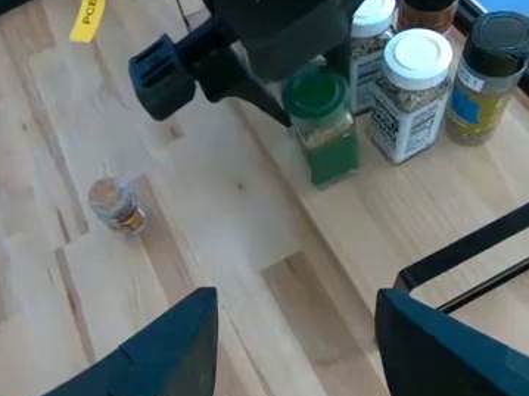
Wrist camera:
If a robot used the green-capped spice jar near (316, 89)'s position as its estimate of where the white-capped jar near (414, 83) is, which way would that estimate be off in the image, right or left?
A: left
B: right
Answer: A
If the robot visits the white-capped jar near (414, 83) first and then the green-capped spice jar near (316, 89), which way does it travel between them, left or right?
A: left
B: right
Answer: A
